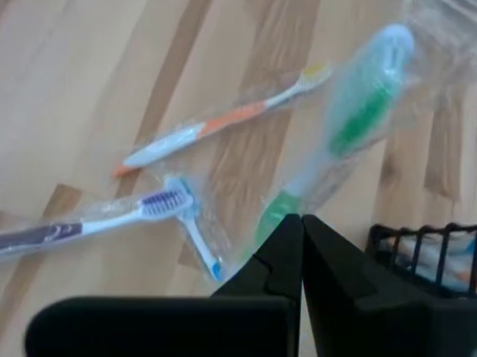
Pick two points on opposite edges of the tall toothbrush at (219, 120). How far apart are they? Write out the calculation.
Physical span ≈ 19.1 cm
Edge pixels: (113, 171), (331, 68)
Span in pixels = √((331 - 113)² + (171 - 68)²) = 241 px
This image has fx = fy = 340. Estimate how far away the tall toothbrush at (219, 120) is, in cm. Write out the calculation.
Distance from the camera = focal length · physical span / span in pixels = 340 · 19.1 / 241 = 26.9 cm
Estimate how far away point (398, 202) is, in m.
0.284
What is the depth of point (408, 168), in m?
0.294
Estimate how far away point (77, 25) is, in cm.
23.8
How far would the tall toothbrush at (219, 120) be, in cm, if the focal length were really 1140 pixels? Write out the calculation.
Distance from the camera = focal length · physical span / span in pixels = 1140 · 19.1 / 241 = 90.3 cm
